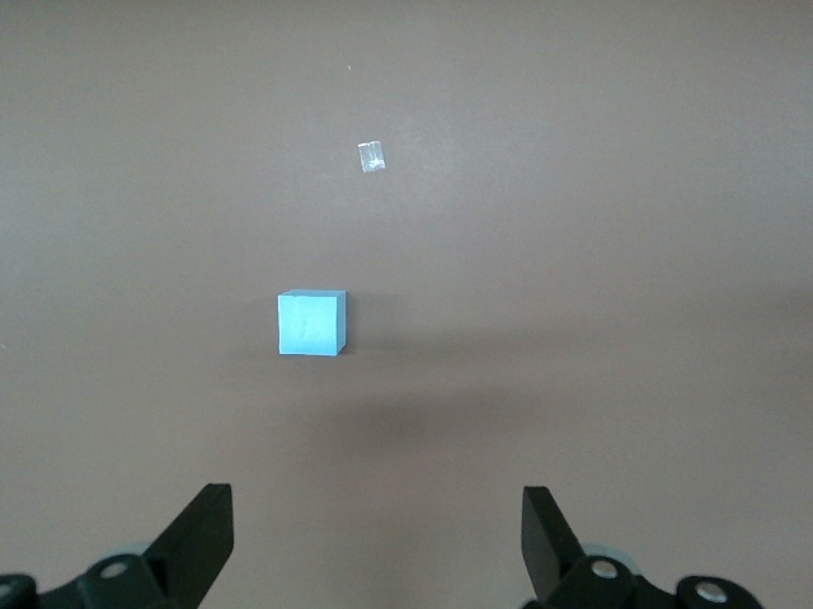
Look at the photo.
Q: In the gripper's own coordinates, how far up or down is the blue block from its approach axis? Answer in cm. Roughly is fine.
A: Up: 2 cm.
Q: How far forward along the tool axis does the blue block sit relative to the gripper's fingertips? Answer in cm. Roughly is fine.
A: Approximately 33 cm.
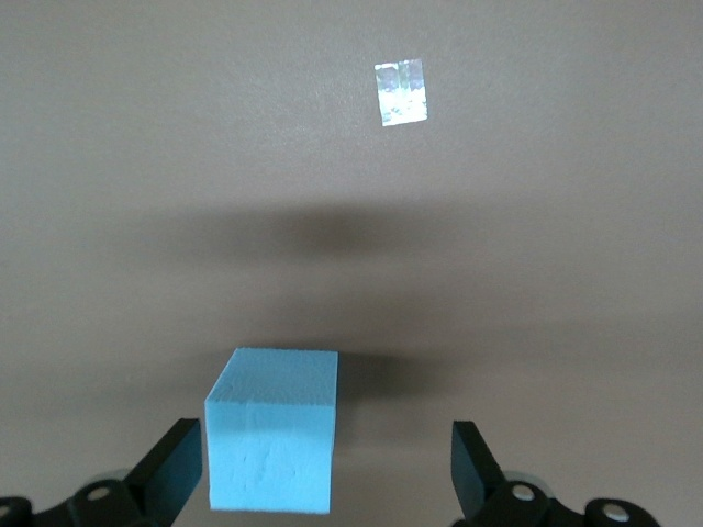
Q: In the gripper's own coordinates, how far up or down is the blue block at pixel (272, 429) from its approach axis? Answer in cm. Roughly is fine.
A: Down: 2 cm.
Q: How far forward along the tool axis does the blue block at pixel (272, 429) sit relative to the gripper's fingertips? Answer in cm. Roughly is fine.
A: Approximately 4 cm.
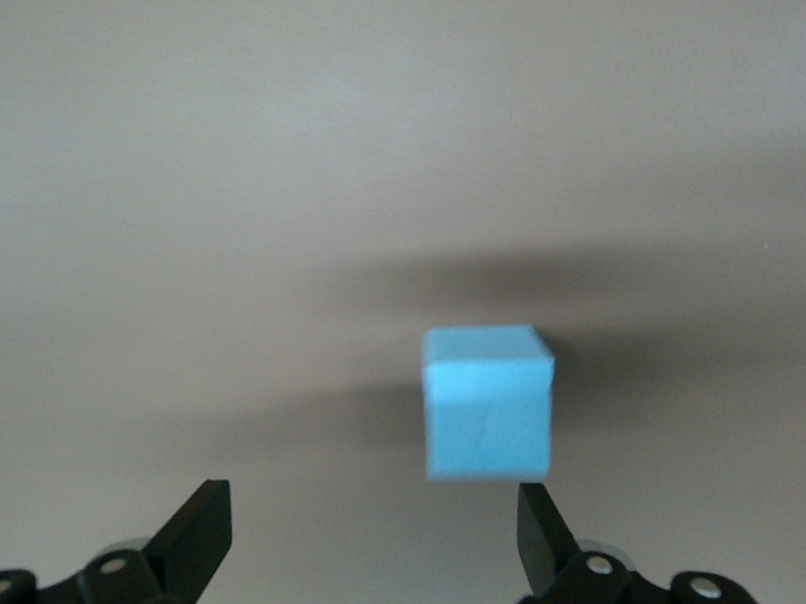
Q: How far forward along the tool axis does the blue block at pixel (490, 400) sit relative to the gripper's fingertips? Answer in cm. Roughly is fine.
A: Approximately 6 cm.
